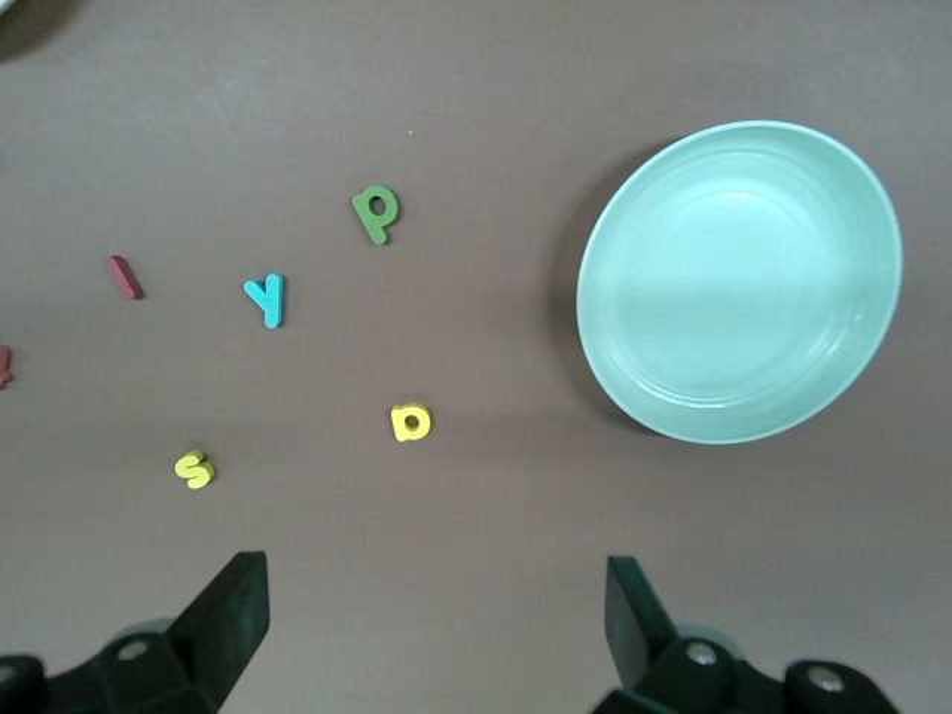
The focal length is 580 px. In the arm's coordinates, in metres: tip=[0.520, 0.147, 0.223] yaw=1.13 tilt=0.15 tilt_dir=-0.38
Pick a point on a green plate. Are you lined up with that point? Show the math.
Green plate: pixel (740, 281)
Where the gripper would land: (456, 359)
Gap right in the picture ≈ 0.183 m
Gap up in the picture ≈ 0.050 m
Picture right, in the arm's axes = (cos(yaw), sin(yaw)) = (cos(1.13), sin(1.13)) = (0.427, 0.904)
Picture up, in the arm's axes = (-sin(yaw), cos(yaw)) = (-0.904, 0.427)
Move = gap right × picture right + gap up × picture up = 0.183 × (0.427, 0.904) + 0.050 × (-0.904, 0.427) = (0.033, 0.187) m
Target = tip + move = (0.520, 0.147) + (0.033, 0.187) = (0.553, 0.334) m
Distance to move = √(0.033² + 0.187²) = 0.190 m
Lined up (within 0.02 m)? 0.190 ≥ 0.02, so no
